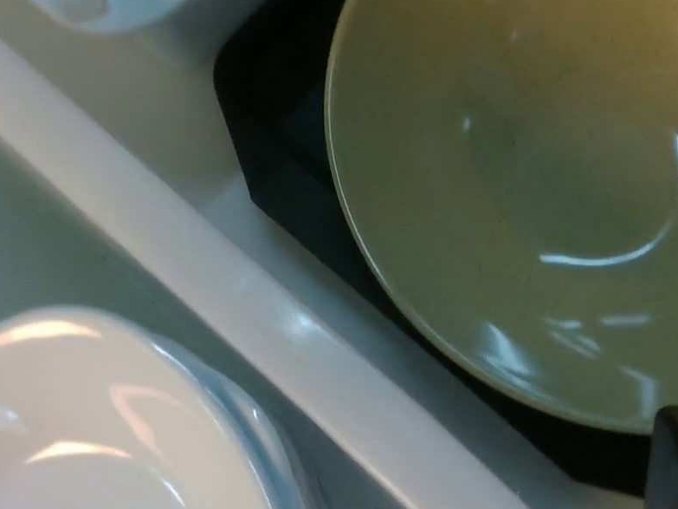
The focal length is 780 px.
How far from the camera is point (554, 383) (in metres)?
0.272

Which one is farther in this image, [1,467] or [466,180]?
[466,180]

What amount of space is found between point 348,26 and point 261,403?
0.148m

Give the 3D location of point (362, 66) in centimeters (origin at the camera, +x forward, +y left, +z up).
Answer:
(30.3, -0.9, 7.2)

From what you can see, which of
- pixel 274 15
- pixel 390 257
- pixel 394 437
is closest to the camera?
pixel 394 437

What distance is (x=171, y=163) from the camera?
0.393 m

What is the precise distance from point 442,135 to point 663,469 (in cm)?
24.3

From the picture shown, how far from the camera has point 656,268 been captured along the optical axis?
32.5 centimetres

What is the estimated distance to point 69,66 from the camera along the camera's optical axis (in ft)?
1.362

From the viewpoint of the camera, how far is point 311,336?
0.209 m

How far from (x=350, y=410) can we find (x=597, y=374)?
124 mm

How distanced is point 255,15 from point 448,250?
0.538 ft

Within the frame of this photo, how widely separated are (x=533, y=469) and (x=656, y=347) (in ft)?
0.259

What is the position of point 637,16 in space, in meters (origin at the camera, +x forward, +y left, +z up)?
(0.349, -0.137, 0.109)

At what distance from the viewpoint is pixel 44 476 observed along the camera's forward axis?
0.216 m

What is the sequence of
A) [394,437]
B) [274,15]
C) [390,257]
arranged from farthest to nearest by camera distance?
[274,15] → [390,257] → [394,437]

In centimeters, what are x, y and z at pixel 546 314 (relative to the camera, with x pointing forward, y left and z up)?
(31.2, -8.5, -2.4)

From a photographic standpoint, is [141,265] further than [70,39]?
No

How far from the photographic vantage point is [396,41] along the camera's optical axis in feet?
1.026

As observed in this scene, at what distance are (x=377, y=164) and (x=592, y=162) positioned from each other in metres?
0.112

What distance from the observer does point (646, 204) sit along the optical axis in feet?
1.121

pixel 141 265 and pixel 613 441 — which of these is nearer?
pixel 141 265

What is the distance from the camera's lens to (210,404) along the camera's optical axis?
0.202 meters
